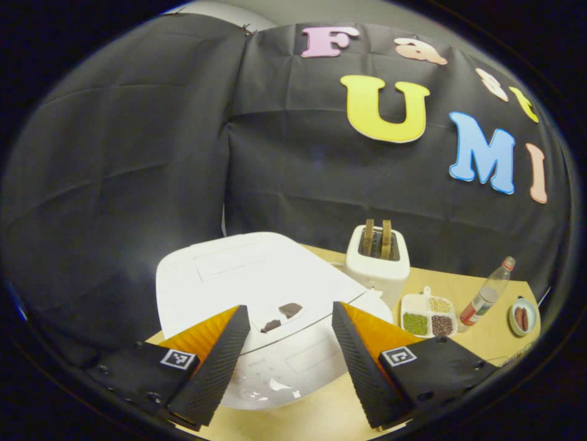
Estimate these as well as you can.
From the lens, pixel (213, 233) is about 956 millimetres away.
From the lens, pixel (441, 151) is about 510 millimetres away.
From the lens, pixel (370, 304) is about 184 millimetres away.
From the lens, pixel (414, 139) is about 533 millimetres away.
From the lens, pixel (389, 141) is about 579 millimetres away.
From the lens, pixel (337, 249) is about 817 millimetres away.
